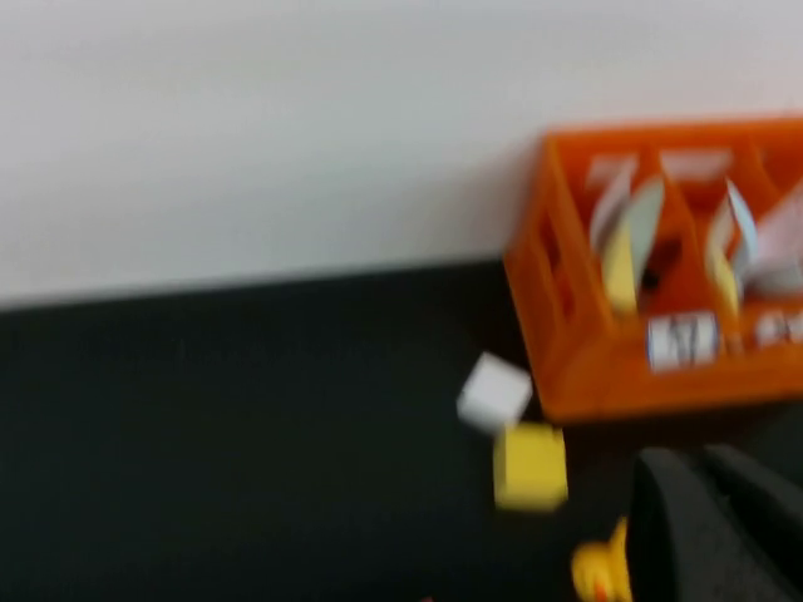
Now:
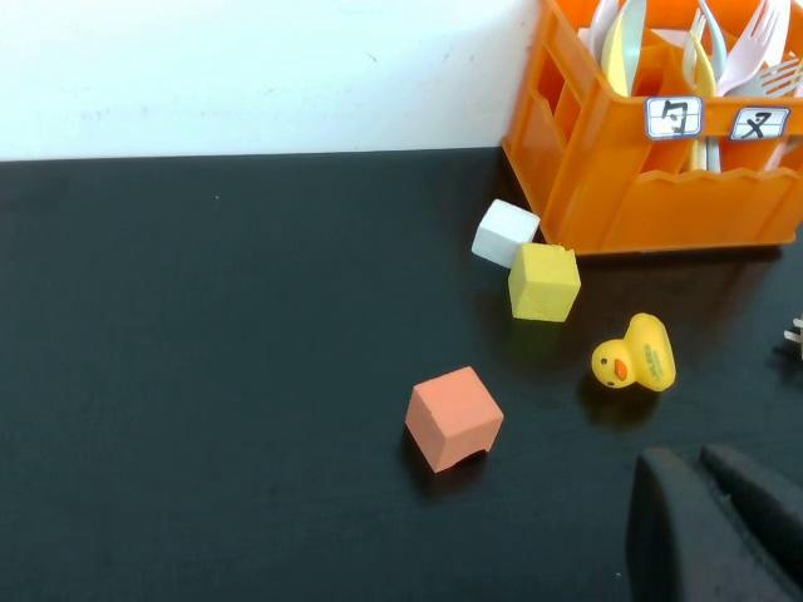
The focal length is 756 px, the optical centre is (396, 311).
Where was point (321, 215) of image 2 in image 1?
[297, 364]
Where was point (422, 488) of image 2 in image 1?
out of view
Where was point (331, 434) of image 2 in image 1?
out of view
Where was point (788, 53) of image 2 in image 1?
out of view
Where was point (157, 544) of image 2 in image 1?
out of view
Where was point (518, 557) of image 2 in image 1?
out of view
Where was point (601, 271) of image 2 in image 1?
[599, 433]
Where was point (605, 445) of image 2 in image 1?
out of view
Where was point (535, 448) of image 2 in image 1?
out of view
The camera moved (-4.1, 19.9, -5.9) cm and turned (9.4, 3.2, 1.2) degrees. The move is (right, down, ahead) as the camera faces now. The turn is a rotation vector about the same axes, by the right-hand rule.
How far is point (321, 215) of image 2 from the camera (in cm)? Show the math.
Same point in image 1: (297, 364)
Lens distortion: small
Corrected for the turn = (297, 364) rotated by (-9.4, -3.2, -1.2) degrees = (253, 495)
Shift in y = 495 - 215 = 280 px
Pixels from centre = 495 - 311 = 184 px
Depth = (focal length × move down - pixels from centre × move ahead) / shift = (756 × 19.9 - 184 × (-5.9)) / 280 = (15044.4 - (-1085.6)) / 280 = 16130 / 280 = 57.6 cm
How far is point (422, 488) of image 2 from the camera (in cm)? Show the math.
Same point in image 1: out of view, so can't triangulate
Depth ≈ 42.4 cm
